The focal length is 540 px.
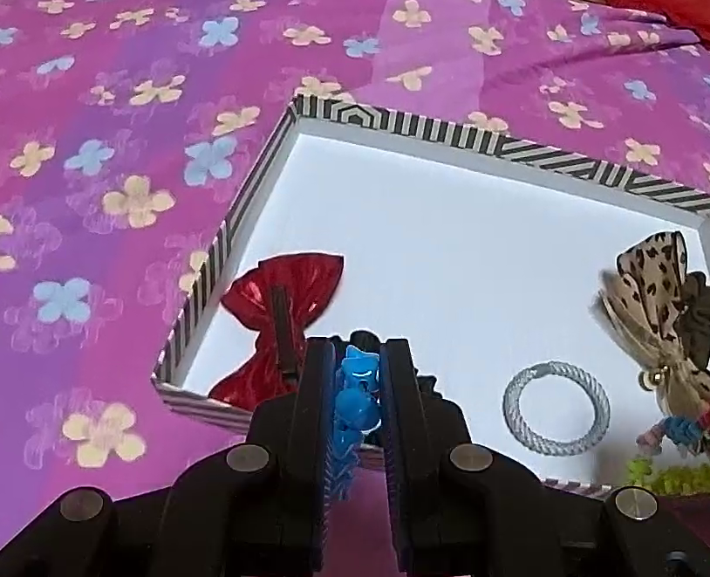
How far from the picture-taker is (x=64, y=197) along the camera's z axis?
12.22 inches

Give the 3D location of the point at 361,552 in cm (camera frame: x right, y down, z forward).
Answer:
(0.3, 12.1, 22.6)

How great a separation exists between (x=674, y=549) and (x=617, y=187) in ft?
1.121

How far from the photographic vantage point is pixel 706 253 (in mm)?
339

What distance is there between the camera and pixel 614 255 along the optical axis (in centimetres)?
33.6

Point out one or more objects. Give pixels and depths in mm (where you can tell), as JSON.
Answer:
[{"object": "red cushion", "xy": [709, 3], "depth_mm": 583}, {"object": "colourful beaded string", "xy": [696, 431]}, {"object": "red bow hair tie", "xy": [286, 309]}, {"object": "blue bead bracelet", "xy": [356, 401]}, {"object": "leopard-print bow scrunchie", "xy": [657, 305], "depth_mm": 277}, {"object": "grey ring bracelet", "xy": [556, 407]}]

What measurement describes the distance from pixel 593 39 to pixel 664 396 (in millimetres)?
382

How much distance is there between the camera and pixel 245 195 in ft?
0.984

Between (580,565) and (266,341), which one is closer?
(580,565)

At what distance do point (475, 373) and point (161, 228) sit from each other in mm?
208

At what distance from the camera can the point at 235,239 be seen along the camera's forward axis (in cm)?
29.8

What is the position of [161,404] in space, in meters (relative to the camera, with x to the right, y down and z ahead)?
(-0.098, 0.061, 0.258)

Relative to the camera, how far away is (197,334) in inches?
10.53

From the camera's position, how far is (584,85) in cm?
46.5

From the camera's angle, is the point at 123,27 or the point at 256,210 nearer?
the point at 256,210

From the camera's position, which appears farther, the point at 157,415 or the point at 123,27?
the point at 123,27

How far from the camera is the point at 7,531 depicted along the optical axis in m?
0.207

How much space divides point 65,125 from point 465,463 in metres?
0.417
